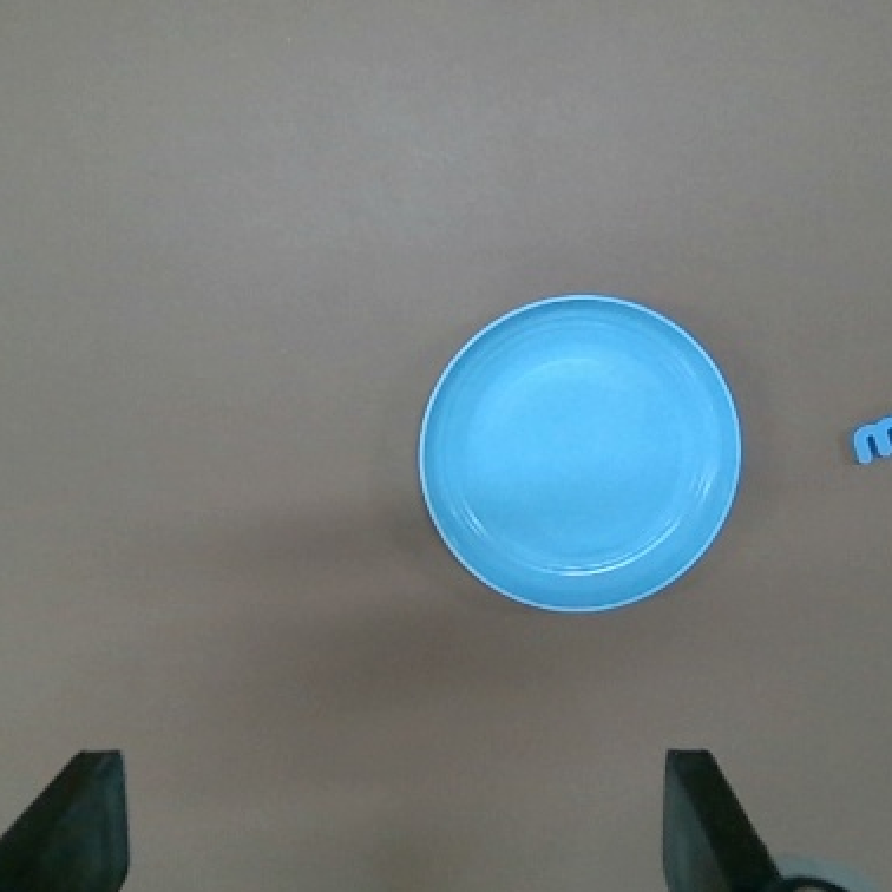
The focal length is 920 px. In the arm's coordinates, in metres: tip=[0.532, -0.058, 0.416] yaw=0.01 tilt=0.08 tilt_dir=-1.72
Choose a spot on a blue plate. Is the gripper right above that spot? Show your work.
Blue plate: pixel (579, 451)
Where the gripper would land: (447, 416)
Error right in the image ≈ 0.083 m
Error up in the image ≈ -0.026 m
Image right, in the arm's axes = (cos(yaw), sin(yaw)) = (cos(0.01), sin(0.01)) = (1.000, 0.010)
Image up, in the arm's axes = (-sin(yaw), cos(yaw)) = (-0.010, 1.000)
Move = error right × image right + error up × image up = 0.083 × (1.000, 0.010) + (-0.026) × (-0.010, 1.000) = (0.083, -0.025) m
New position = tip + move = (0.532, -0.058) + (0.083, -0.025) = (0.615, -0.083) m
Length of the move = √(0.083² + (-0.025)²) = 0.087 m
Lined up (within 0.02 m)? 0.087 ≥ 0.02, so no
